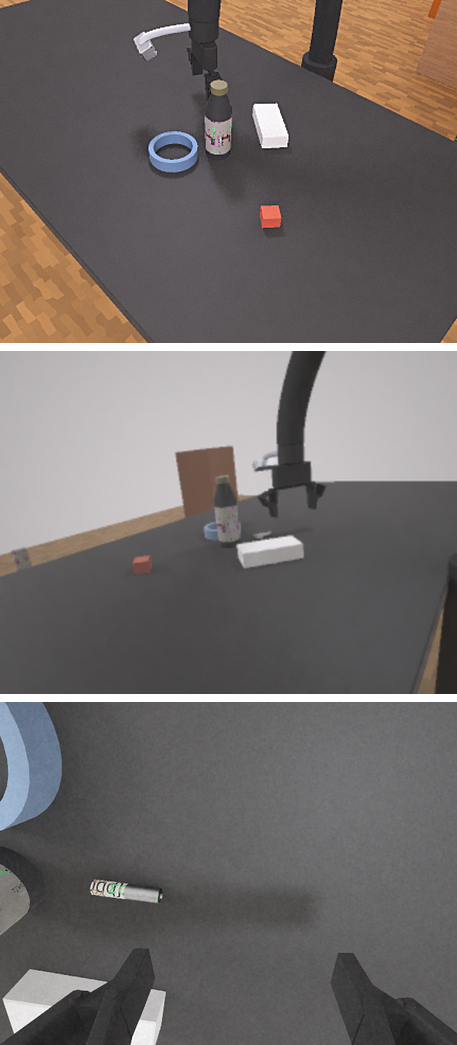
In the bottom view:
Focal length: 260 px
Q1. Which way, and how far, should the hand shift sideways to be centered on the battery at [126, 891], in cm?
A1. left 7.7 cm

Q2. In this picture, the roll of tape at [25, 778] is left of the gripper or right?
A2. left

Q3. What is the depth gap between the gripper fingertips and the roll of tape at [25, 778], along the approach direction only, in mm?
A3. approx. 26 mm

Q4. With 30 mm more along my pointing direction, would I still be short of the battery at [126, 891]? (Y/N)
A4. Y

